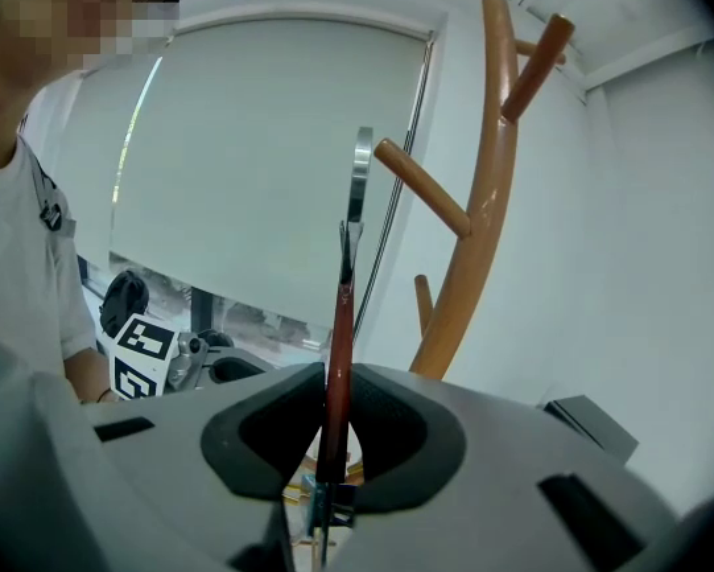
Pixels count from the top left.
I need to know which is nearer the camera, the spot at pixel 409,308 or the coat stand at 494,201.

the coat stand at 494,201

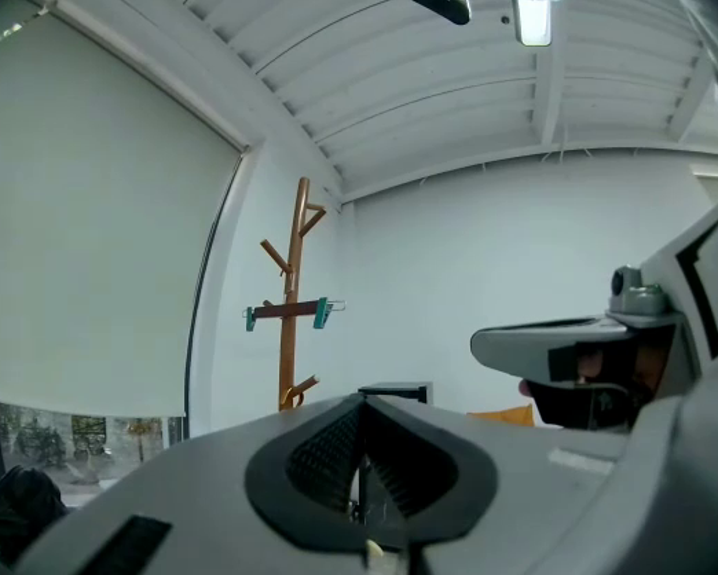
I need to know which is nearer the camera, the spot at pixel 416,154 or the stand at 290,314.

the stand at 290,314

